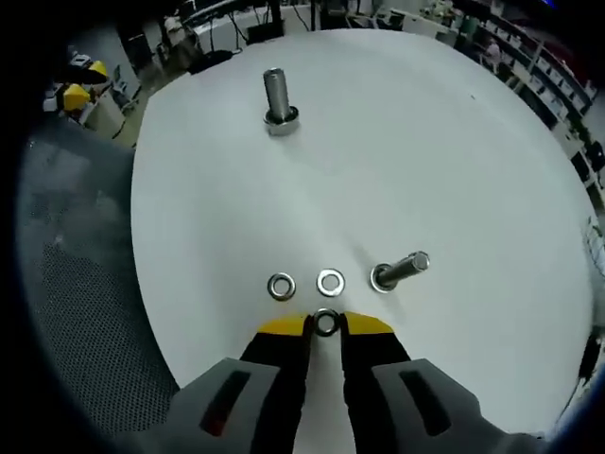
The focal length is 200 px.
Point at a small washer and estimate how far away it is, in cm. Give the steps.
Location: (280, 276)
Edge pixels: (271, 276), (291, 296)
Size in pixels = sqrt((291 - 271)^2 + (296 - 276)^2) = 28 px
Physical size ≈ 1.9 cm
Depth = focal length * physical size / size in pixels = 200 * 1.9 / 28 = 13.6 cm
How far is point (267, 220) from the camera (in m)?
0.15
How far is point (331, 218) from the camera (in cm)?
15.0
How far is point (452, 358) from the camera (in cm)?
10.3
